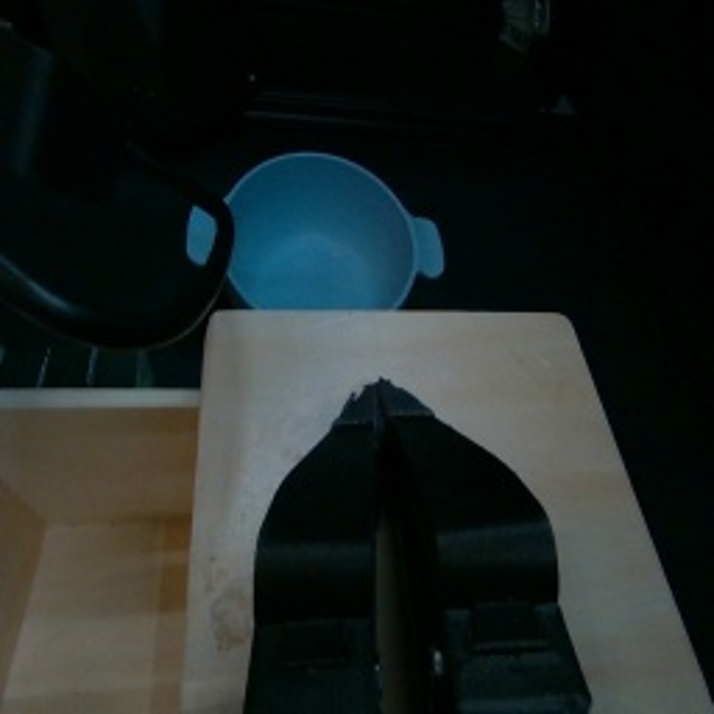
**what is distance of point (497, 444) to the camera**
about 14 centimeters

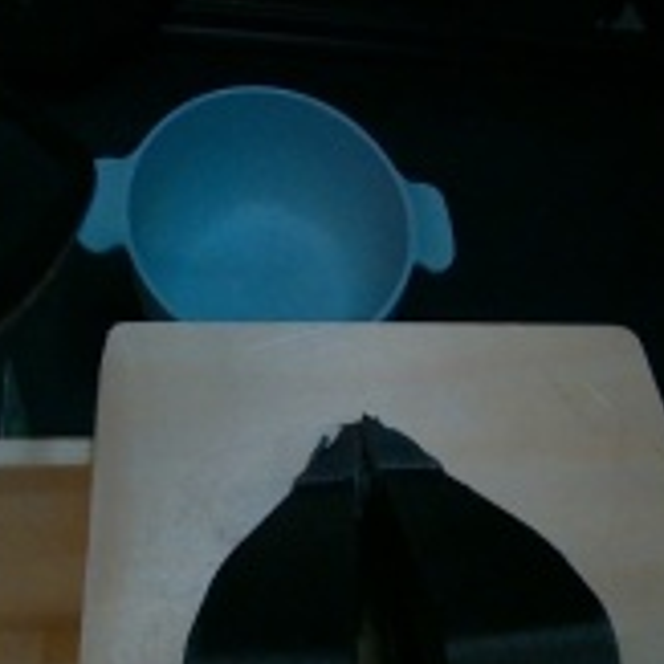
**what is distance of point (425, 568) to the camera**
about 9 centimeters

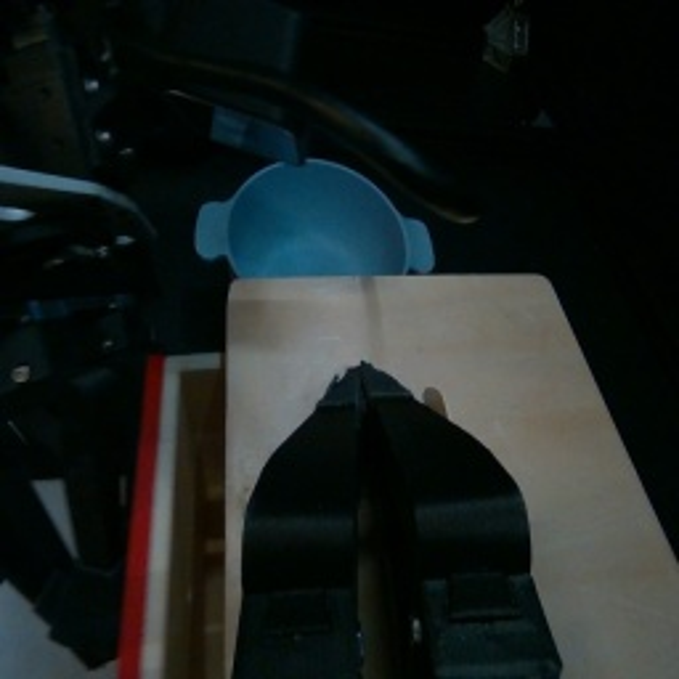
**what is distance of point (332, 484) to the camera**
about 8 centimeters

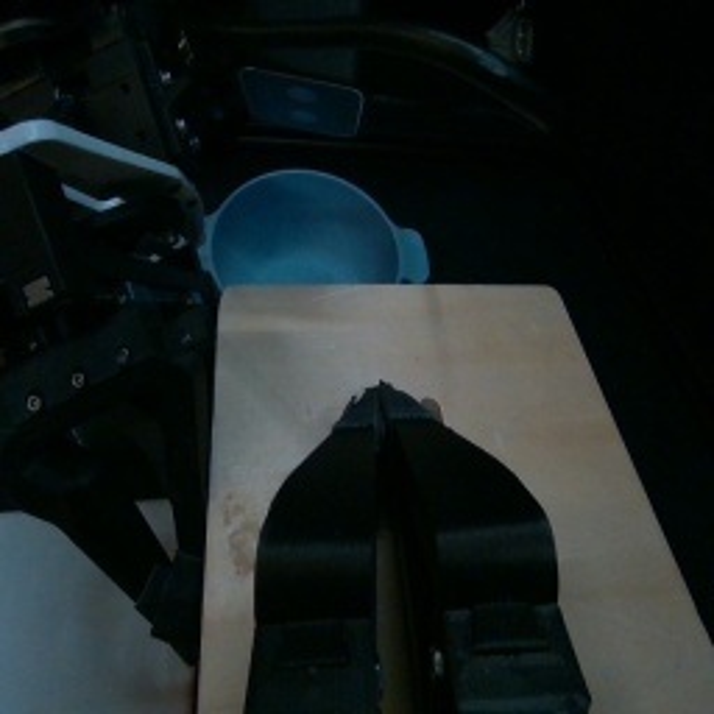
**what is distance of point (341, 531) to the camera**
about 8 centimeters

